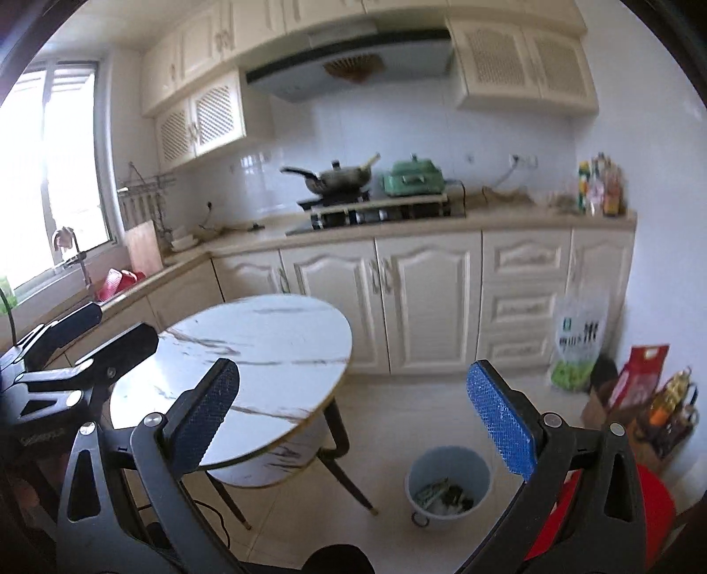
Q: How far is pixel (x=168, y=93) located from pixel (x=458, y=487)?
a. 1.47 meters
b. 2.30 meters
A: b
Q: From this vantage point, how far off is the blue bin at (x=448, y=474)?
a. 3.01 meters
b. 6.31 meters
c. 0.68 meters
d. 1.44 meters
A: c
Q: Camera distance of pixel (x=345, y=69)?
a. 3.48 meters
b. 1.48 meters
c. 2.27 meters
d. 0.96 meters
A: d
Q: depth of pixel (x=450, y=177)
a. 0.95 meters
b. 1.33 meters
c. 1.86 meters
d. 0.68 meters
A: b
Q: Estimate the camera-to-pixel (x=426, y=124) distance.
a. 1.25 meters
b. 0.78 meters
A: a
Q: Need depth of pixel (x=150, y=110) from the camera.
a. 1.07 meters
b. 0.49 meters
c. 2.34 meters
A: a
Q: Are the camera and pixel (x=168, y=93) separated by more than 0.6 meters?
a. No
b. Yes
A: b
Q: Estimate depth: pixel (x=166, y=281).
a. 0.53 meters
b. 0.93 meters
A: b
